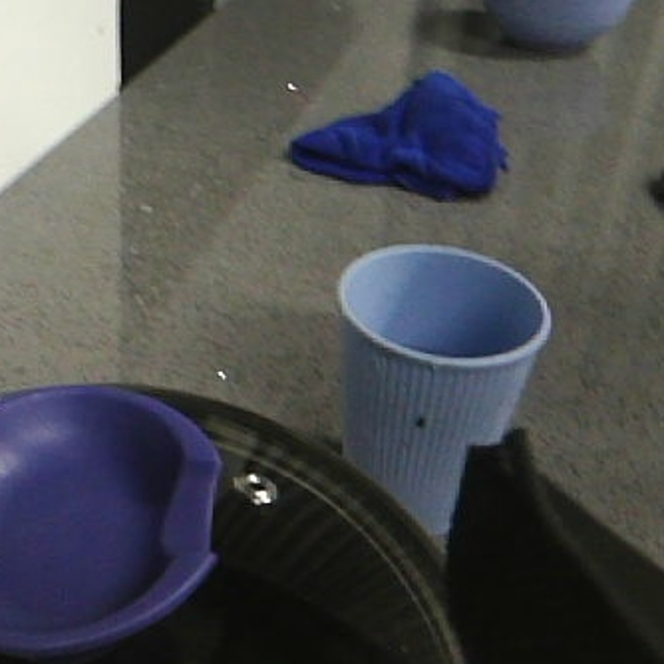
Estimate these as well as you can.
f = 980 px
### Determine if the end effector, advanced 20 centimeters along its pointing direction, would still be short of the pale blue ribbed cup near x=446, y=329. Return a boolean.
True

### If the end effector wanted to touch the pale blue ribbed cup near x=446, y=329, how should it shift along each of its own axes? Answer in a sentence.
In the gripper's frame, the offset from the fingertips to the pale blue ribbed cup near x=446, y=329 is 11.4 centimeters to the right, 12.0 centimeters down and 29.0 centimeters forward.

